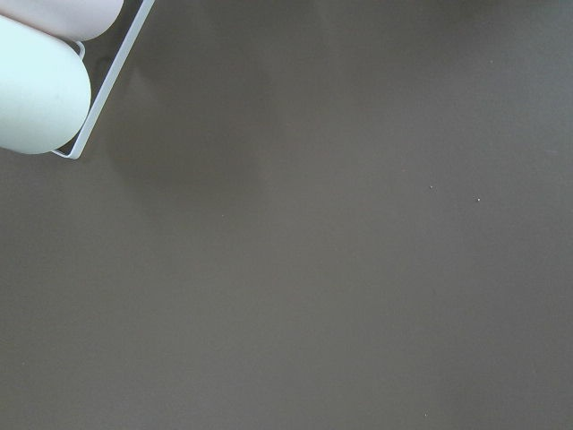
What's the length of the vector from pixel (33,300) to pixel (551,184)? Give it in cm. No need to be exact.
44
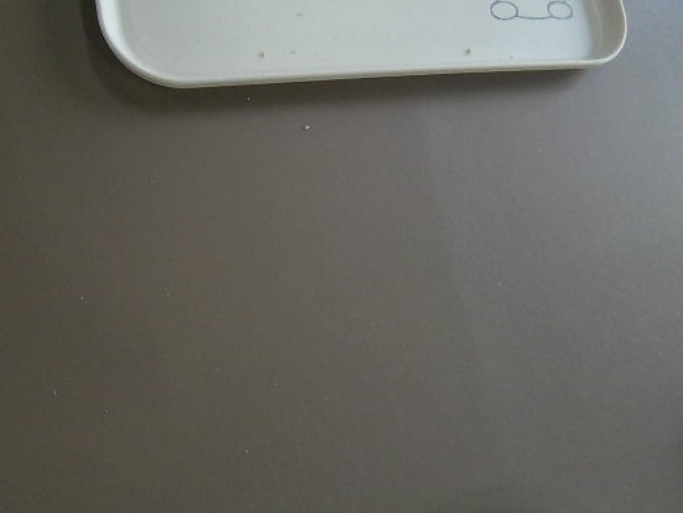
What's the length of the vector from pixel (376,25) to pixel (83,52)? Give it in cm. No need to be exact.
15
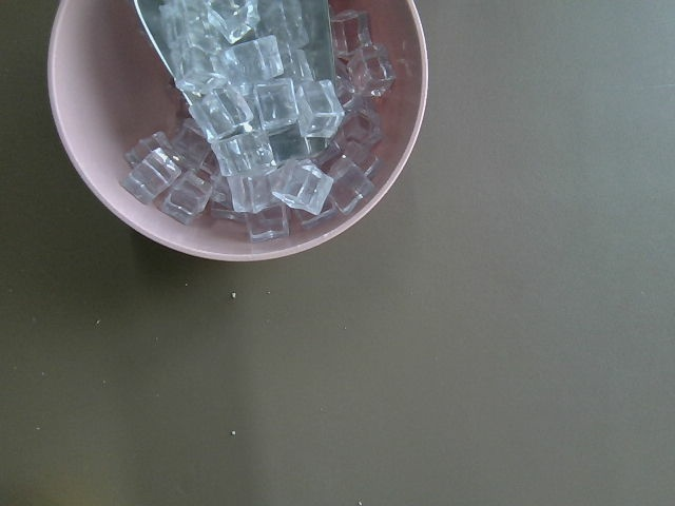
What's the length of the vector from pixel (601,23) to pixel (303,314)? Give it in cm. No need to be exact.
31
